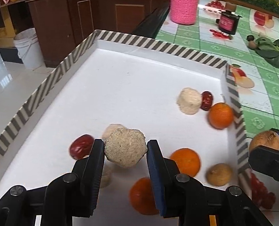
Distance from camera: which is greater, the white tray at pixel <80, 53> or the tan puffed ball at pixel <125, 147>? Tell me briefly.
My answer is the white tray.
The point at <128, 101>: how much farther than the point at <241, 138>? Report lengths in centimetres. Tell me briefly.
It's 5.1 centimeters farther away.
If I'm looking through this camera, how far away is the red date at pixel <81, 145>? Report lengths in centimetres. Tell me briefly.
Somewhere near 15.1 centimeters.
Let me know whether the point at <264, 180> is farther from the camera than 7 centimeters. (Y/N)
Y
